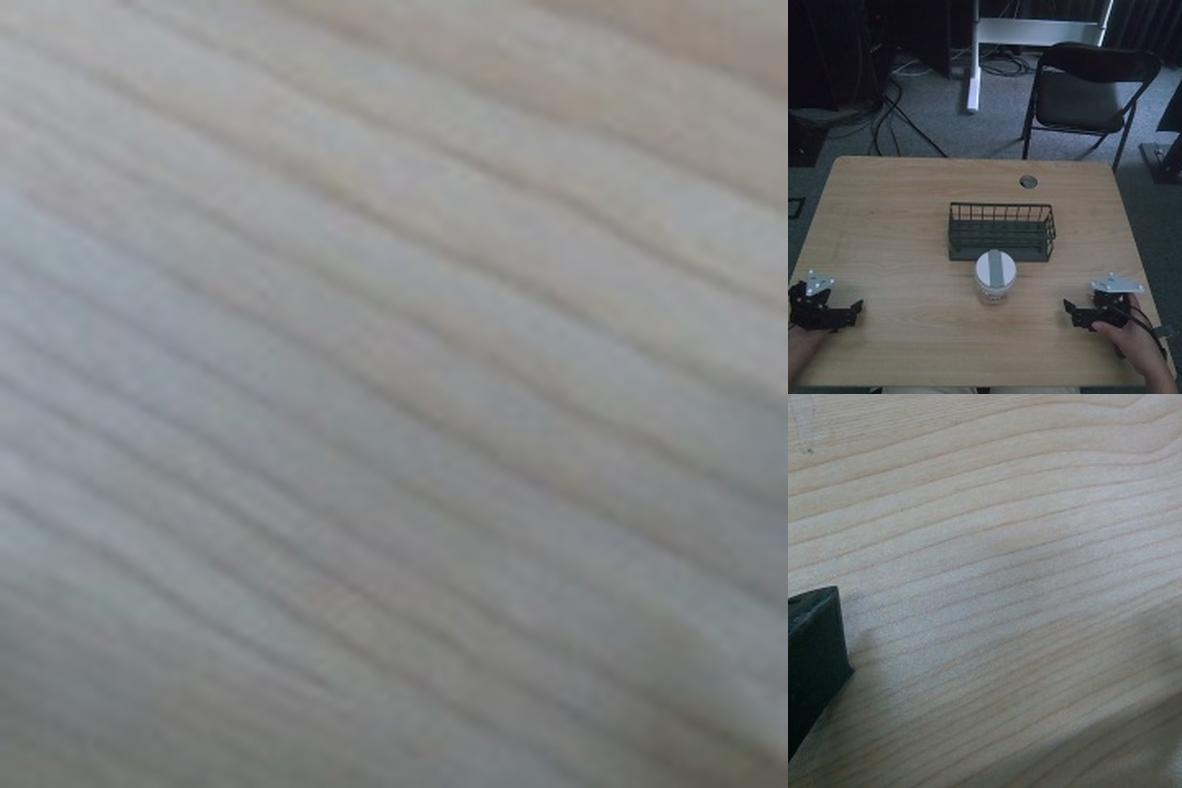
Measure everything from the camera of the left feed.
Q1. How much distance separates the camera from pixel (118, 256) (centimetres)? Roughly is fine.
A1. 13 centimetres.

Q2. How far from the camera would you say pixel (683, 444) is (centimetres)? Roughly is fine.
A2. 13 centimetres.

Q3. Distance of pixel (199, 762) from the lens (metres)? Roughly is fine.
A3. 0.11 metres.

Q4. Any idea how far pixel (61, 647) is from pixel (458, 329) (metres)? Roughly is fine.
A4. 0.04 metres.

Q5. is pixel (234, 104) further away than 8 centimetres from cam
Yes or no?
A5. Yes.

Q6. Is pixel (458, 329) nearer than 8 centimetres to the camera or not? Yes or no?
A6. No.

